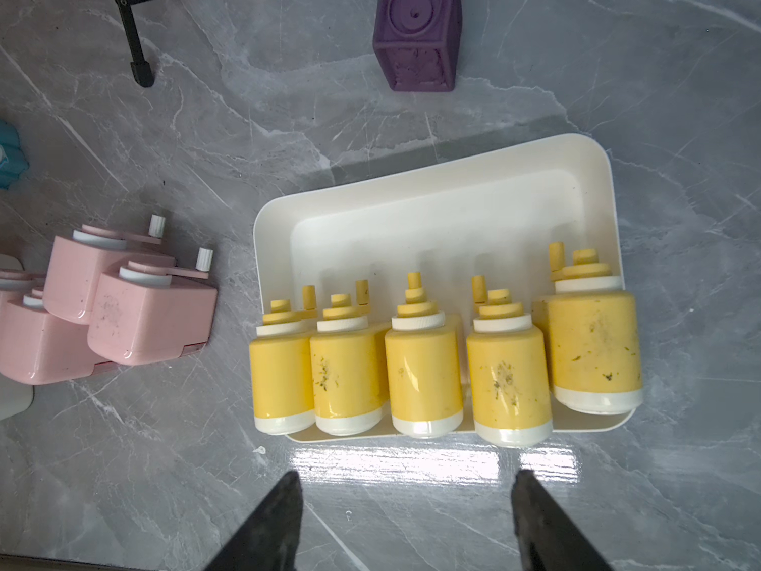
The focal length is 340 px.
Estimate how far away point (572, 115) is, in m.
0.26
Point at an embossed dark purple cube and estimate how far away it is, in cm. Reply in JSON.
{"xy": [416, 26], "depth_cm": 23.8}
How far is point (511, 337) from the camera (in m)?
0.19
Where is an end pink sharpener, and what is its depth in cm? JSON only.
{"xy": [154, 308], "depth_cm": 27.2}
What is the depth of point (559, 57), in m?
0.27
